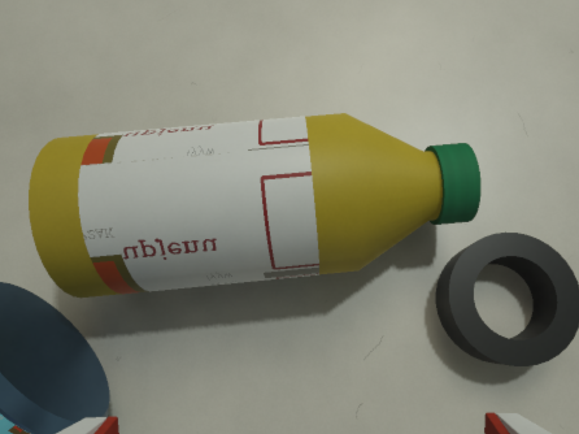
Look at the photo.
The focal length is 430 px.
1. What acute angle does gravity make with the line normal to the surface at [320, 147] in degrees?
13 degrees.
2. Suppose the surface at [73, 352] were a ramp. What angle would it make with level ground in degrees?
90 degrees.
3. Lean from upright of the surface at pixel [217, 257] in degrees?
36 degrees.
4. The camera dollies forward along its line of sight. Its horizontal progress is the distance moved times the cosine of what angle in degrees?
74 degrees.
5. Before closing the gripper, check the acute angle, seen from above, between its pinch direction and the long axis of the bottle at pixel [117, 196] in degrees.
5 degrees.
